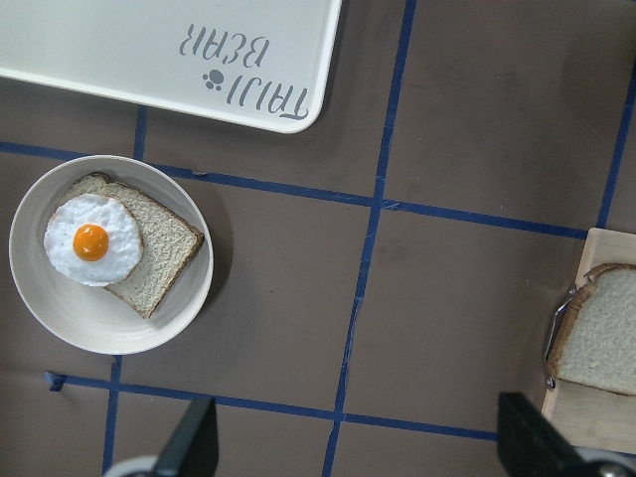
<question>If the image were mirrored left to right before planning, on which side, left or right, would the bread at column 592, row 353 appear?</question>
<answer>left</answer>
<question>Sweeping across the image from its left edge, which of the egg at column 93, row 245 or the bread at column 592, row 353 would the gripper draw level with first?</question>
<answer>the egg</answer>
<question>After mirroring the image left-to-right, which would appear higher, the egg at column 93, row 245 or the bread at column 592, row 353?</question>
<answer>the egg</answer>
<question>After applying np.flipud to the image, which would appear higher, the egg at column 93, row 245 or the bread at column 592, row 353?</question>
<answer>the bread</answer>
